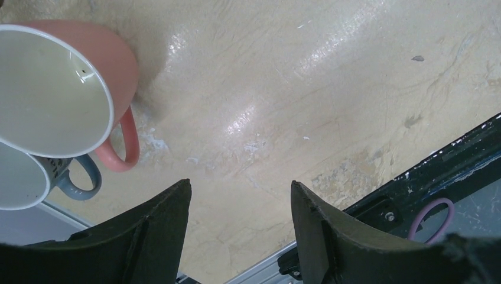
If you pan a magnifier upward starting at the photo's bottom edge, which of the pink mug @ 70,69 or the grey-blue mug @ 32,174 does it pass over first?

The grey-blue mug.

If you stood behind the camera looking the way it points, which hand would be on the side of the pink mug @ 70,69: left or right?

Left.

